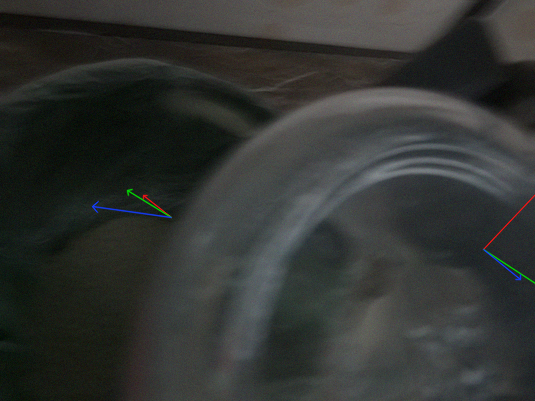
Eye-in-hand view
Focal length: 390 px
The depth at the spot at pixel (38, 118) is nine inches.
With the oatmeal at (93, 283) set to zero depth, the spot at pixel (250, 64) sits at nine inches.
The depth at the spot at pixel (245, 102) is eleven inches.
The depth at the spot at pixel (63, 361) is fifteen inches.
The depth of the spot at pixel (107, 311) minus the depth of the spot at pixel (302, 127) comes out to thirteen inches.
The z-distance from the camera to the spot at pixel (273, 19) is twenty-six inches.
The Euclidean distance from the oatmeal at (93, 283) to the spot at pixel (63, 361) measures two inches.
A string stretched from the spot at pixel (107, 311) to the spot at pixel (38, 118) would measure eight inches.
